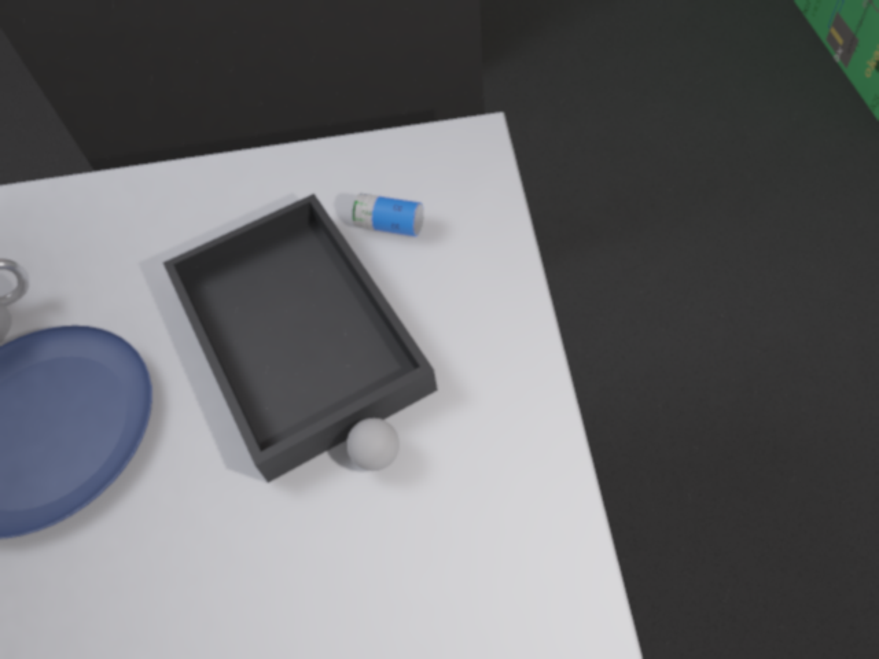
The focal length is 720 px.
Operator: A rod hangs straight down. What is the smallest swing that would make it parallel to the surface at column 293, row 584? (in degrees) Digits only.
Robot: 90
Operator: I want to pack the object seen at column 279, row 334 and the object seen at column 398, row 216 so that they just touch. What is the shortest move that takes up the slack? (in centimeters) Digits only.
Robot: 1.9
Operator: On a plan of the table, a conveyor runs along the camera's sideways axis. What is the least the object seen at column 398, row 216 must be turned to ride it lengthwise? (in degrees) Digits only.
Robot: 16
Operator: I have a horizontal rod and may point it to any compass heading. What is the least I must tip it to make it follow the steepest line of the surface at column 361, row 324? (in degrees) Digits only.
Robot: 0
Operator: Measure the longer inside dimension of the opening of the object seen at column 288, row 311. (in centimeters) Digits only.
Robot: 21.7
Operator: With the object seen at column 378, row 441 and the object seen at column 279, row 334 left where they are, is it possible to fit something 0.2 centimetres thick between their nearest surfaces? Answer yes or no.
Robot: yes
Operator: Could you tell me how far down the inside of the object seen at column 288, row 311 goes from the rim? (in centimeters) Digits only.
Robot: 2.6
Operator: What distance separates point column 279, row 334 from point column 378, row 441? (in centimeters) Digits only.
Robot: 15.8
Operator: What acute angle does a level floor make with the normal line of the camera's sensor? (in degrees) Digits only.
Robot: 56
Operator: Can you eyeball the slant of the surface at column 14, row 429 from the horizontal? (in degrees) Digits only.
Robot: 0
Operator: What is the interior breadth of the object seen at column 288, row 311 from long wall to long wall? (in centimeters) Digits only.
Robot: 13.7
